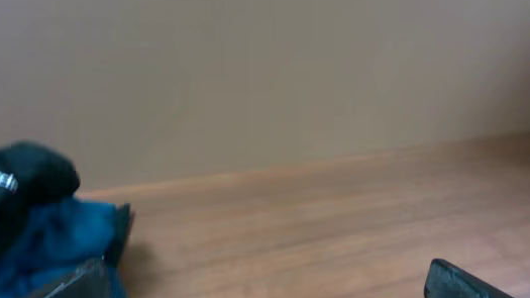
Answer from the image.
[INFO] fingertips to the fabric at pixel column 17, row 177: 288 millimeters.
